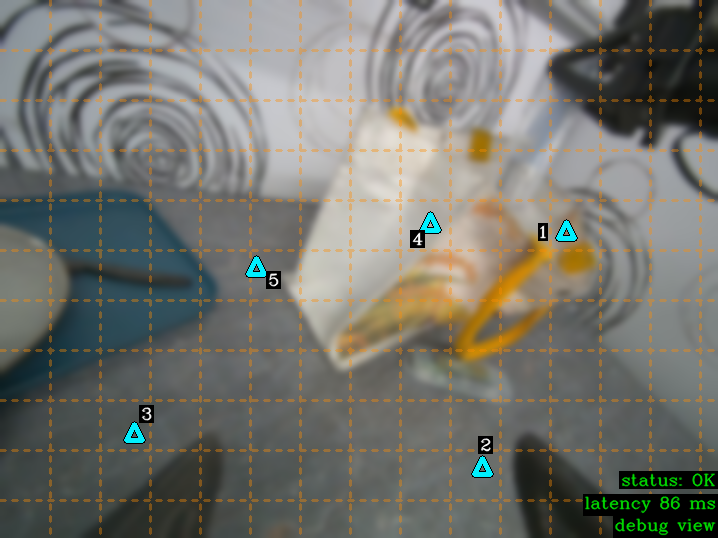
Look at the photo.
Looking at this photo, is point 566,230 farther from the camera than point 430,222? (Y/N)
Y
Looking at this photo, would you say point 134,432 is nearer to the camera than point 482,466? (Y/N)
Y
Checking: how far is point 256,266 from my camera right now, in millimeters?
398 mm
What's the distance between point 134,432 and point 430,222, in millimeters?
280 mm
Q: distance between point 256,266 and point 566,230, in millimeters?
394 mm
